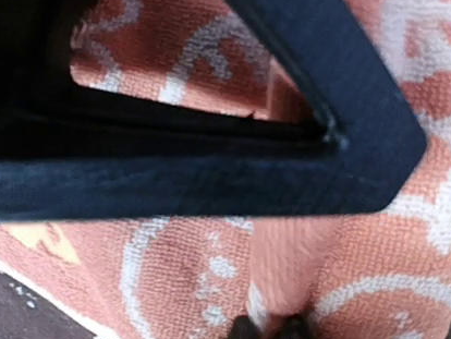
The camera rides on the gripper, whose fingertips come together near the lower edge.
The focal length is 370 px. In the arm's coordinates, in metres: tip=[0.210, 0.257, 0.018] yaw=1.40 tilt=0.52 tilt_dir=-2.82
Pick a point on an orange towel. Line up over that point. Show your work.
Orange towel: pixel (161, 285)
Going straight down, the gripper lands at: (276, 316)
Offset right in the picture ≈ -0.025 m
Offset up in the picture ≈ 0.016 m
Picture right, in the arm's axes = (cos(yaw), sin(yaw)) = (cos(1.40), sin(1.40)) = (0.170, 0.985)
Picture up, in the arm's axes = (-sin(yaw), cos(yaw)) = (-0.985, 0.170)
Move = offset right · picture right + offset up · picture up = -0.025 · (0.170, 0.985) + 0.016 · (-0.985, 0.170) = (-0.020, -0.022) m
New position = tip + move = (0.210, 0.257) + (-0.020, -0.022) = (0.190, 0.235) m
Length of the move = √((-0.020)² + (-0.022)²) = 0.030 m
Lined up before the move (within 0.02 m)? 0.030 ≥ 0.02, so no
